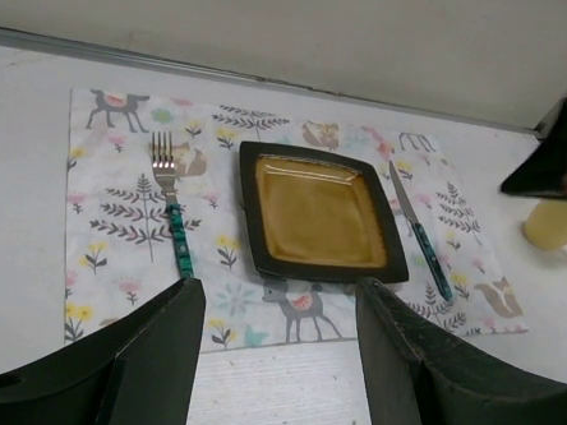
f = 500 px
In the real scene, the spot at (544, 258) and the spot at (424, 121) are separated by 30.0 centimeters, point to point.
Looking at the spot at (88, 389) and the spot at (544, 258), what sits nearer the lens is the spot at (88, 389).
In camera coordinates, the spot at (120, 111) has a depth of 62.7 centimeters.
Of the spot at (213, 378) and the spot at (424, 121), the shallower in depth is the spot at (213, 378).
From the lens, the spot at (193, 26) is about 70.8 centimeters away.
The spot at (275, 208) lies at roughly 60.2 centimeters from the camera.
